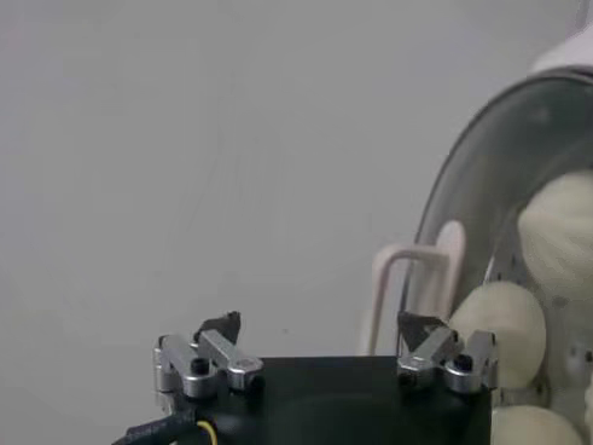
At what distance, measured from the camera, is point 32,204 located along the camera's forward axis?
521mm

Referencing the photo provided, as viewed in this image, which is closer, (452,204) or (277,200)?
(452,204)

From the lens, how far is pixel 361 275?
0.530 meters

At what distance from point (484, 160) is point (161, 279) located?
410 mm

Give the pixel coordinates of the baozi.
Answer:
(588, 233)

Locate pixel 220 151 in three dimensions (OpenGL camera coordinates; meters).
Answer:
(-0.099, 0.091, -0.519)

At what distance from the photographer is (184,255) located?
522 millimetres

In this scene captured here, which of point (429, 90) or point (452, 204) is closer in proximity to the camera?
point (452, 204)

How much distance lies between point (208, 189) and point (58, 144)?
20.5 cm

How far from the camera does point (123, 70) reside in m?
0.514

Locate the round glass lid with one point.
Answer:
[472, 181]

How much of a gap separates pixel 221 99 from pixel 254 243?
7.50 inches

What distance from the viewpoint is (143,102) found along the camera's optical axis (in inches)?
20.30

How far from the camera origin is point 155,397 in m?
0.528

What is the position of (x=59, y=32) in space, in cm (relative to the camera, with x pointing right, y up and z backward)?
(-30.6, 24.5, -51.2)

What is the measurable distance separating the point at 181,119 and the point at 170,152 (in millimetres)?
46

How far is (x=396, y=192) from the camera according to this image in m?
0.527

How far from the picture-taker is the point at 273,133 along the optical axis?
20.49 inches
